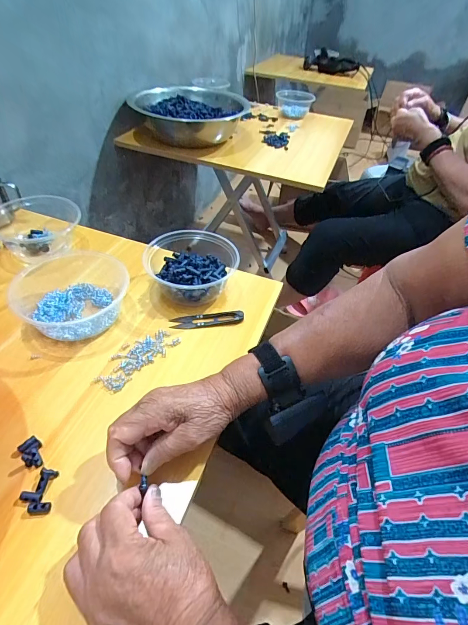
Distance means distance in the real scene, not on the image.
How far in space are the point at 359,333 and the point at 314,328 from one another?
4.4 centimetres

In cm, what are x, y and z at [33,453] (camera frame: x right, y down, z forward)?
(-20.1, 14.0, 34.5)

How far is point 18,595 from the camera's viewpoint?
10.73 inches

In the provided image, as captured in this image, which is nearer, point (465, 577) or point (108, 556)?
point (465, 577)

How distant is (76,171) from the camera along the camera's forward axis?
2.775 feet

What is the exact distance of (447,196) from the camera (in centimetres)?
84.6

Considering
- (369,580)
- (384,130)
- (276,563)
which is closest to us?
(369,580)

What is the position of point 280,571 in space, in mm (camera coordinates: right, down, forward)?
(96, 538, 718)

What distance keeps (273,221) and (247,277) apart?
0.954m

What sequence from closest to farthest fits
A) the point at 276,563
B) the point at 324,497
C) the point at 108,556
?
1. the point at 108,556
2. the point at 324,497
3. the point at 276,563

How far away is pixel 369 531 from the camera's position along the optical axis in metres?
0.218

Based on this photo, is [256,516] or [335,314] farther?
[256,516]

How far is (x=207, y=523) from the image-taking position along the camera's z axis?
0.747 meters

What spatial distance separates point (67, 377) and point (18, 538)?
0.545ft

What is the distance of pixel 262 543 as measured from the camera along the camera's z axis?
2.458 ft

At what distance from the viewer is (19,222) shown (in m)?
0.630

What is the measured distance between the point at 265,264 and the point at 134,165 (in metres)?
0.561

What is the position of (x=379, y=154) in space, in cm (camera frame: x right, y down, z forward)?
(100.9, -109.0, 238.8)

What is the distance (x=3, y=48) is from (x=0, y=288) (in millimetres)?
412

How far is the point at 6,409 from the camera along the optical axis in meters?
0.379

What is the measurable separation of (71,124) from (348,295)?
76.9cm

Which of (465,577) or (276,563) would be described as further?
(276,563)

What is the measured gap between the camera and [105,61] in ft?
2.557
